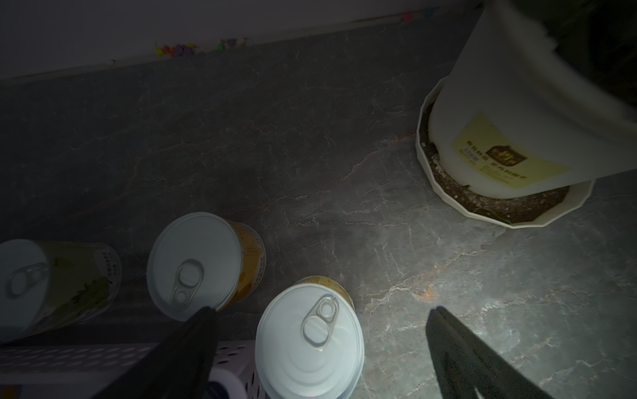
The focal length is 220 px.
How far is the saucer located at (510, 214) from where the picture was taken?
215mm

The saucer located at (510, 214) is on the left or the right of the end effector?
Right

